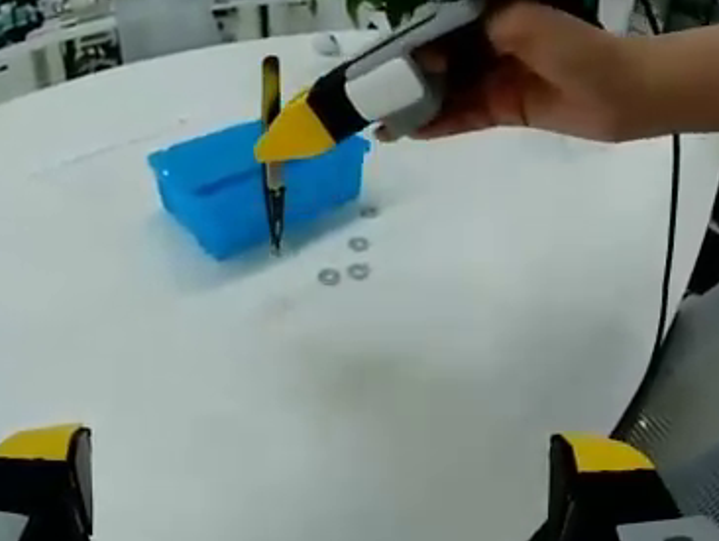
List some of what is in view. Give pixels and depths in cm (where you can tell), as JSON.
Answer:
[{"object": "blue container", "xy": [232, 197]}, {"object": "tweezers", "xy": [272, 172], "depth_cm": 21.5}]

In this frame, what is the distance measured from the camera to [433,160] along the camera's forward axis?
45.0 cm

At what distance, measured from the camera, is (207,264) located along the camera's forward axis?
0.973 ft

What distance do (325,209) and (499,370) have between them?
201 mm

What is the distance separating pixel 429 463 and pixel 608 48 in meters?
0.209

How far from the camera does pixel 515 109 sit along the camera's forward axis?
19.3cm

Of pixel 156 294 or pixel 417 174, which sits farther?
pixel 417 174

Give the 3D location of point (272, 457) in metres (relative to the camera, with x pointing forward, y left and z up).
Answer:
(0.191, 0.042, -0.095)

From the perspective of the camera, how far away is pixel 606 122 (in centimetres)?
15.8

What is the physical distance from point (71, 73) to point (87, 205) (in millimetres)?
4787

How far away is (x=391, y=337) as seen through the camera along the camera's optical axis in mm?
257

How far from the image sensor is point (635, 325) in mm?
268

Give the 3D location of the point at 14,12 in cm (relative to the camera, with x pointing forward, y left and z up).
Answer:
(285.8, 401.2, 294.7)

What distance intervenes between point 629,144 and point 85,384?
2.534ft

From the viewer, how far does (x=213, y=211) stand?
27.0 cm

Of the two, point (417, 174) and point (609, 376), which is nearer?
point (609, 376)

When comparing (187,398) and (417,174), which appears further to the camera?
(417,174)

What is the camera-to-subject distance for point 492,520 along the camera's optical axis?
16.9 cm
